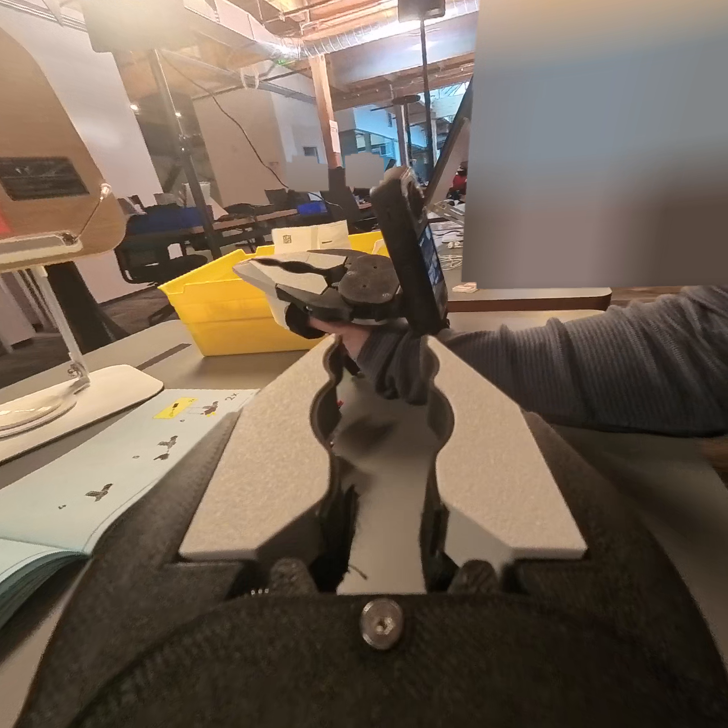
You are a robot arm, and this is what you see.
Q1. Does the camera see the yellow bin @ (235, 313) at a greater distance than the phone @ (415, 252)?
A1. yes

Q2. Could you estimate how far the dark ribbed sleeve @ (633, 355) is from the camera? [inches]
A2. 9.1 inches

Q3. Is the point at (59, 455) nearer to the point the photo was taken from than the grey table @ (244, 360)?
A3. yes

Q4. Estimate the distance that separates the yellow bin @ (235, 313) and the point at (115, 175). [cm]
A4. 573.2 centimetres

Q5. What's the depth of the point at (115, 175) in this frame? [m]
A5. 4.836 metres

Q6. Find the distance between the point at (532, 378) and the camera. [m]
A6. 0.256 metres

